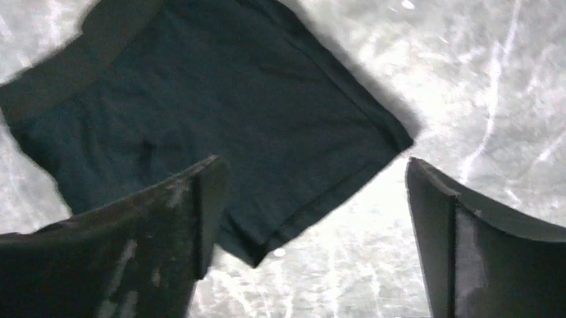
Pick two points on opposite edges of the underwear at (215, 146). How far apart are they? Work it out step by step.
Physical span ~ 23.5 cm
Edge pixels: (88, 14), (299, 233)
Apparent span = sqrt((299 - 88)**2 + (233 - 14)**2) = 304 px
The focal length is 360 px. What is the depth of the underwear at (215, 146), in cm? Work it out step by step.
Depth = focal length * physical span / apparent span = 360 * 23.5 / 304 = 27.8 cm
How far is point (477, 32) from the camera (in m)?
0.18
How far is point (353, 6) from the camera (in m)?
0.20
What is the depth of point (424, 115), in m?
0.20
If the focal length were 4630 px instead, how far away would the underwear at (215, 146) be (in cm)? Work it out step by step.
Depth = focal length * physical span / apparent span = 4630 * 23.5 / 304 = 357.9 cm
